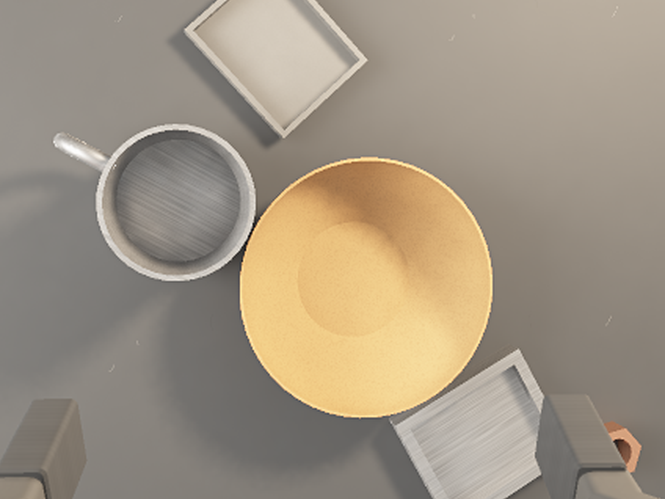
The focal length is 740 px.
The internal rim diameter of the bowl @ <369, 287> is 0.160 m.
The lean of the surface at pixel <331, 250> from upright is 90°.
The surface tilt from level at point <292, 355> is 40°.
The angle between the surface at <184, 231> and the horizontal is 0°.
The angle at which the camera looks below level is 78°.
